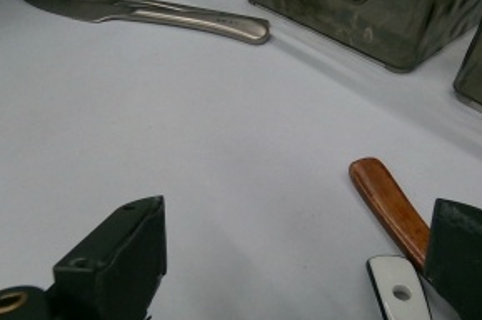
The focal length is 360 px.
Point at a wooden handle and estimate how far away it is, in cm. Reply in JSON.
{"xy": [381, 194], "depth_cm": 15.4}
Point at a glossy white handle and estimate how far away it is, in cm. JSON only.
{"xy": [394, 275], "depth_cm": 12.9}
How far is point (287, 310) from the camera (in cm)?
13.1
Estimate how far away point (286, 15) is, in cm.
25.9
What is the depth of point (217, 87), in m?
0.216
